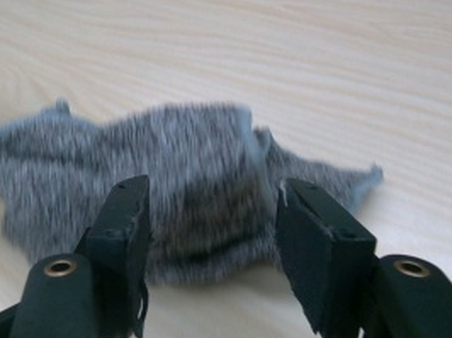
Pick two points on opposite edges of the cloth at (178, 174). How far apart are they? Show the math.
True size ≈ 9.0 cm
Endpoints: (177, 284), (179, 104)
Size in the image = √((179 − 177)² + (284 − 104)²) = 180 px
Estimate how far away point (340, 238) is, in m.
0.071
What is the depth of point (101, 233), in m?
0.073
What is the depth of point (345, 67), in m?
0.265
